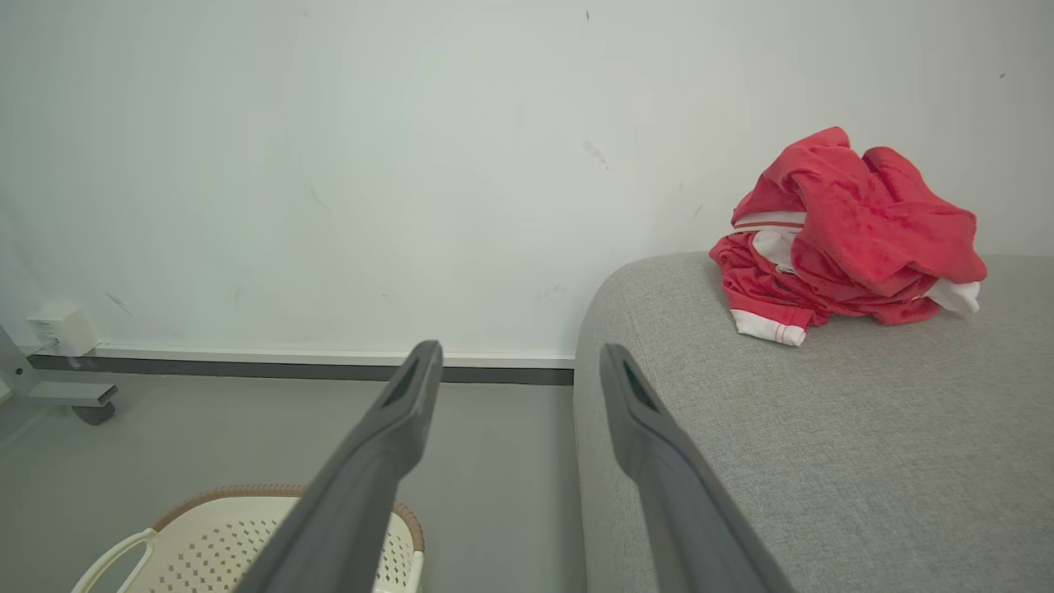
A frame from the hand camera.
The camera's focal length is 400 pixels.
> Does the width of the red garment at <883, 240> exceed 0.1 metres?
Yes
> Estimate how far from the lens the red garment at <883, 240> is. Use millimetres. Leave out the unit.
270
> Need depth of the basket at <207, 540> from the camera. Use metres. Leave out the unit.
0.443
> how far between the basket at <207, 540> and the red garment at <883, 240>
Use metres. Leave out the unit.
0.705
